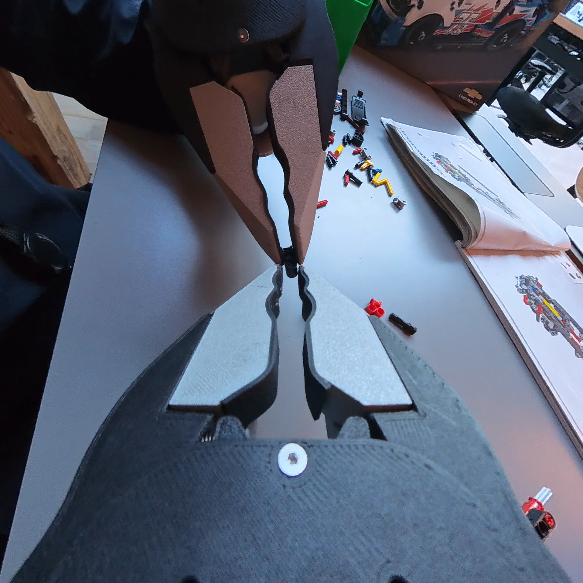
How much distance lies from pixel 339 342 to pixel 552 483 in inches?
9.29

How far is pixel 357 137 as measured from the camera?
1.102 feet

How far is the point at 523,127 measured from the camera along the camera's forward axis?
1.762 meters

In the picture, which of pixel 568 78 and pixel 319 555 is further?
pixel 568 78

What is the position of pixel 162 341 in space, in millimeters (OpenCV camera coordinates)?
(-82, 32, 155)

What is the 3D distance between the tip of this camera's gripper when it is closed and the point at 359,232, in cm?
13.6

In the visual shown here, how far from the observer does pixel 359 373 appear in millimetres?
73

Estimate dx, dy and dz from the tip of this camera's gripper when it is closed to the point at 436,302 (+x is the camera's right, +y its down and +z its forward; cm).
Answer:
(14.2, 2.5, 8.5)

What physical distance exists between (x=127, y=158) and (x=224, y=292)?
0.516 ft

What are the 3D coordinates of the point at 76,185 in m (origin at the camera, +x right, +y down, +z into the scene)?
(-0.797, -0.392, 0.908)

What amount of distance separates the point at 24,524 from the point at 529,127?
2.746 m

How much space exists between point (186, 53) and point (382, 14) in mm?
639

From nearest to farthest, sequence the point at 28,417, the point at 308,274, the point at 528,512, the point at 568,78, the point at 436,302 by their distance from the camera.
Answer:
the point at 308,274, the point at 528,512, the point at 28,417, the point at 436,302, the point at 568,78

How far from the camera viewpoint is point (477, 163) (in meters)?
0.409

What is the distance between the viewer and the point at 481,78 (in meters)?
0.517

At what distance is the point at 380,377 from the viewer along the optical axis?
0.235ft

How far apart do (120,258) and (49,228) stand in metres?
0.076

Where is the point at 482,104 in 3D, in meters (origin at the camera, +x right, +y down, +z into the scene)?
(0.426, -0.416, 0.546)

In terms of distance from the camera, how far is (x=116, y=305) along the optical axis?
0.158 m

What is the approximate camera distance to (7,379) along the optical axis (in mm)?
156

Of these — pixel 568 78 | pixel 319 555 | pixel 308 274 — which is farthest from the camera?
pixel 568 78

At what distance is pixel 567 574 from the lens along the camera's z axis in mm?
154

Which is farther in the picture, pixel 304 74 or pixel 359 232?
pixel 359 232

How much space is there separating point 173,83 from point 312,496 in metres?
0.174

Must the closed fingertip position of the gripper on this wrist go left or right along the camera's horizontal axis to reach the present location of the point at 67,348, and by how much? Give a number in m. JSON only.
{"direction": "left", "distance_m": 0.127}

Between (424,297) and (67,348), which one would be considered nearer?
(67,348)

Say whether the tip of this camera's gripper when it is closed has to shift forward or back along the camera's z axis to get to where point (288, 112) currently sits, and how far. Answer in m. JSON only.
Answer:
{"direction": "back", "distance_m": 0.024}
